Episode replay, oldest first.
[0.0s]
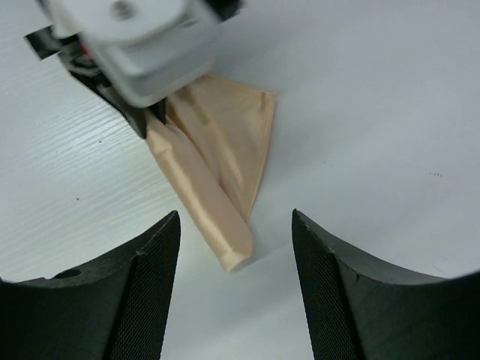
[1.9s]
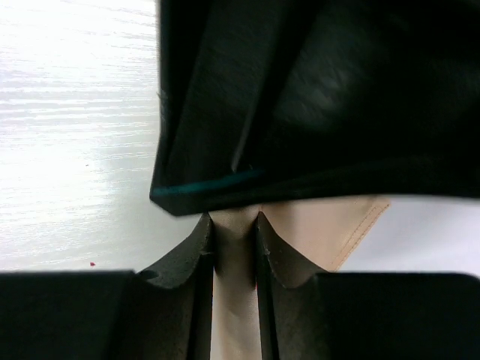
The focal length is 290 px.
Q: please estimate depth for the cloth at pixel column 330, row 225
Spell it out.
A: Seventeen centimetres.
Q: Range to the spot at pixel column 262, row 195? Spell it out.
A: Seven centimetres.
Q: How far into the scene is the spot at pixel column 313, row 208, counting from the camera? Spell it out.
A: Seventeen centimetres.
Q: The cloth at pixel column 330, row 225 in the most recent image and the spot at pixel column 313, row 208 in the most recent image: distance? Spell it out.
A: Two centimetres.
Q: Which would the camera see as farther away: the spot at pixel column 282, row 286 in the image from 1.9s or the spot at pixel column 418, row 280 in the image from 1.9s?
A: The spot at pixel column 282, row 286 in the image from 1.9s.
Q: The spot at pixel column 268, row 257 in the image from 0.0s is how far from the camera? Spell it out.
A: Twenty-eight centimetres.
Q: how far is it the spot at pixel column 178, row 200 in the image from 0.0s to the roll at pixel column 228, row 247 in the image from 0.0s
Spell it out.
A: Seven centimetres.
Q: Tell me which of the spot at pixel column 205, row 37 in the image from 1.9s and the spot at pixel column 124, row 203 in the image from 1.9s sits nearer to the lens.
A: The spot at pixel column 205, row 37 in the image from 1.9s.
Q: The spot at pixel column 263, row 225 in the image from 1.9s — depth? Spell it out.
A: Thirteen centimetres.
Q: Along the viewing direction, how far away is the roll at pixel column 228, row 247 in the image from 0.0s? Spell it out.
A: Twenty-five centimetres.
